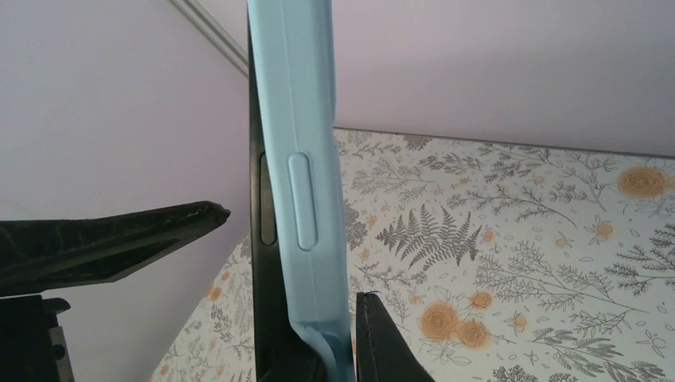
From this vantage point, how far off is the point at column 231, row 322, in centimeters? 61.2 cm
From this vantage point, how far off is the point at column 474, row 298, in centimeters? 39.4 cm
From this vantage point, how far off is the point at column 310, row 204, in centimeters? 6.1 cm
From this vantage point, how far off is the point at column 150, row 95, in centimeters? 61.8 cm
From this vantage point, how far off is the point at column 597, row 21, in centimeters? 28.0 cm
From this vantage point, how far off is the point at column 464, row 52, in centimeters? 38.3 cm
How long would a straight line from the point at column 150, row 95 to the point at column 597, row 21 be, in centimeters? 65.2 cm
